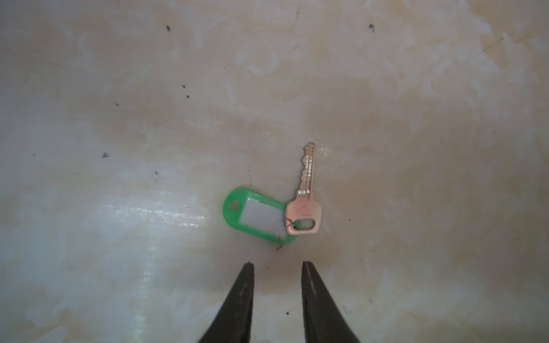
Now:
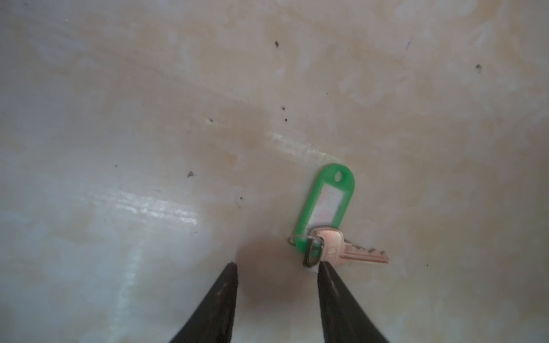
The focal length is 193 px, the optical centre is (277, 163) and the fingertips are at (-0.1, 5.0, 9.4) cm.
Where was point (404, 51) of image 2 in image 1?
[294, 20]
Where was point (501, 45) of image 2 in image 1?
[391, 3]
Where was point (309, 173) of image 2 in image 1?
[218, 143]
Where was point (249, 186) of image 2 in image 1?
[162, 161]
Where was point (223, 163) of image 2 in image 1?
[134, 142]
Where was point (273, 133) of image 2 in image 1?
[178, 110]
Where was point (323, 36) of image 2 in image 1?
[212, 15]
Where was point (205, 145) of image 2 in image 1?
[114, 128]
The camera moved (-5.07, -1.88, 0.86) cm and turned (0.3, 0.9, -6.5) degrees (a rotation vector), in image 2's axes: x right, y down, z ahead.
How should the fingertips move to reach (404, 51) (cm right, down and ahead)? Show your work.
In image 1: (294, 20)
Lens distortion: small
With the camera's turn undone = (294, 20) rotated by (-0.3, -0.9, 6.5) degrees = (307, 24)
Shift in x = 307 - 404 = -97 px
Pixels from centre = 307 - 277 = 30 px
Depth = (focal length * move right - pixels from centre * move ahead) / shift = (193 * (-5.07) - 30 * 0.86) / (-97) = (-978.51 - 25.8) / (-97) = -1004.31 / (-97) = 10.4 cm
Right of the camera ≈ 6.9 cm
Down from the camera ≈ -5.7 cm
From the fingertips = (right, down, depth) - fingertips = (6.9, -5.7, 10.4) - (-0.1, 5.0, 9.4) = (7.0, -10.7, 1.0) cm
Between the fingers? no
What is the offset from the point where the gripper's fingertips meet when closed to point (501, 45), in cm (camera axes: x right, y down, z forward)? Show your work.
In image 1: (391, 3)
Lens distortion: small
With the camera's turn undone = (391, 3) rotated by (-0.3, -0.9, 6.5) degrees = (404, 20)
Shift in x = 404 - 501 = -97 px
Pixels from centre = 404 - 277 = 127 px
Depth = (focal length * move right - pixels from centre * move ahead) / shift = (193 * (-5.07) - 127 * 0.86) / (-97) = (-978.51 - 109.22) / (-97) = -1087.73 / (-97) = 11.2 cm
Right of the camera ≈ 13.1 cm
Down from the camera ≈ -6.4 cm
From the fingertips = (right, down, depth) - fingertips = (13.1, -6.4, 11.2) - (-0.1, 5.0, 9.4) = (13.2, -11.4, 1.8) cm
Between the fingers? no
